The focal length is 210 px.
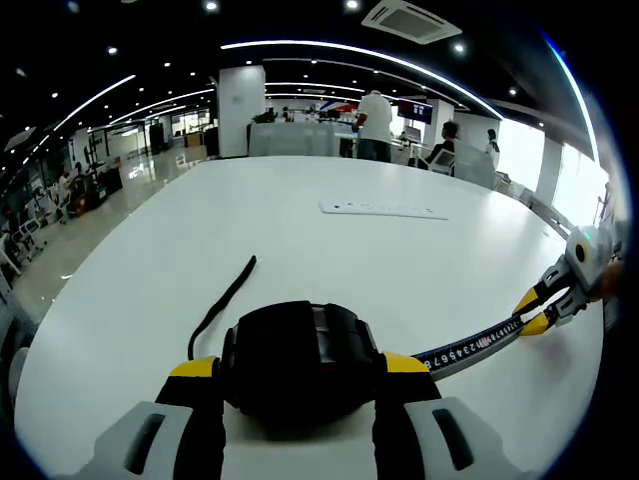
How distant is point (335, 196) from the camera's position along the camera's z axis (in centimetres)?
45.1

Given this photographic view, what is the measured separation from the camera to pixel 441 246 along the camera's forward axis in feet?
1.02

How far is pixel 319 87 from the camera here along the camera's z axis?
4957 millimetres

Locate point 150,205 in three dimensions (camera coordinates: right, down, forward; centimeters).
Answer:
(-38.3, -11.6, 39.9)

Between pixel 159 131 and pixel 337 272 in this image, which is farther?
pixel 159 131

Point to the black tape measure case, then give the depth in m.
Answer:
(298, 357), 0.072 m

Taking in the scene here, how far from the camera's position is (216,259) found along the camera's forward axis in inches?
9.88

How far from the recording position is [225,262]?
248mm

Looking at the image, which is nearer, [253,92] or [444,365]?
[444,365]

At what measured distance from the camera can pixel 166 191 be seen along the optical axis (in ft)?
1.56

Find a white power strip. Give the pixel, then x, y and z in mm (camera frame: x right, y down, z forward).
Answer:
(380,210), at (146, -87, 405)

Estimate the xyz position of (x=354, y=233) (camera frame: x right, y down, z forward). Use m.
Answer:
(0.072, -0.031, 0.321)

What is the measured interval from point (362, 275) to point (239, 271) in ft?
0.47

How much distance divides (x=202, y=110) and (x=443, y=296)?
6.66 m

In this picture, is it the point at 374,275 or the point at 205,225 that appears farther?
the point at 205,225

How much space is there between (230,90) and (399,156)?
4.31 metres

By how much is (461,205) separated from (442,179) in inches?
15.08

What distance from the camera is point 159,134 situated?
4.27m

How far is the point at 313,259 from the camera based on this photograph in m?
0.26
